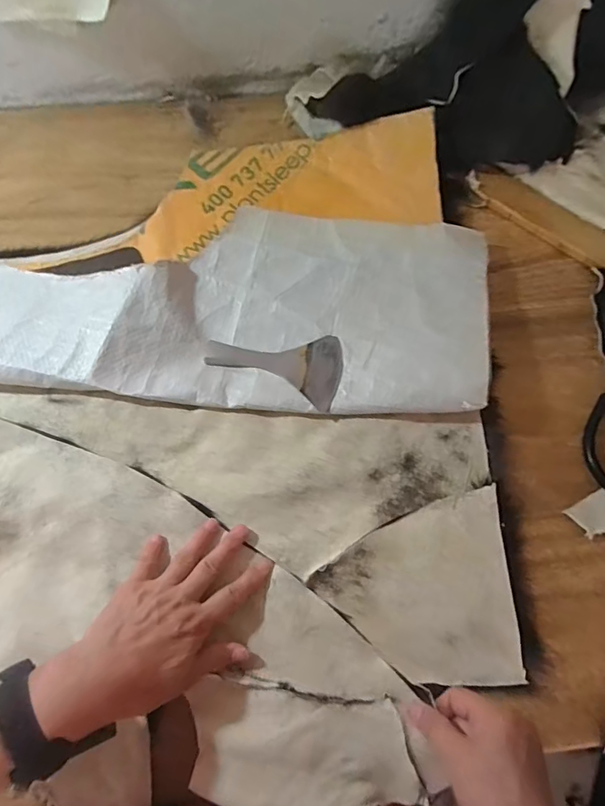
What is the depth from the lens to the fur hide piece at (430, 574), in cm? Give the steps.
Opposite edges: (308, 585), (511, 585)
Physical size parallel to the image plane ≈ 18.1 cm
Size in the image = 511 − 308 = 203 px
Focal length ≈ 480 px
Depth = focal length × physical size ÷ size in the image = 480 × 18.1 ÷ 203 = 42.8 cm
